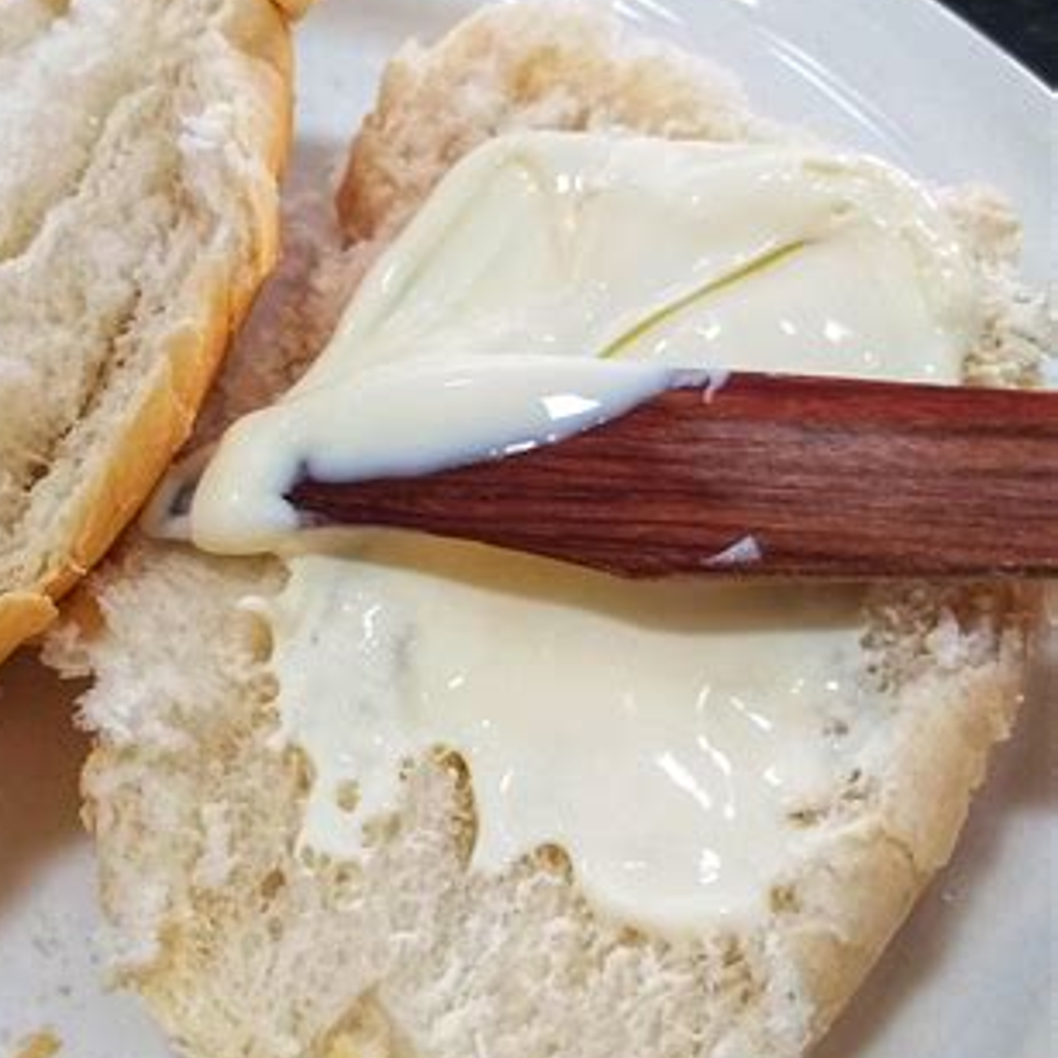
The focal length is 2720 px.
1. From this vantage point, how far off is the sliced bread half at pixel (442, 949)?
23.8 cm
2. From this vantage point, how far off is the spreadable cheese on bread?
24.0 cm
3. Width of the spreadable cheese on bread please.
5.8 cm
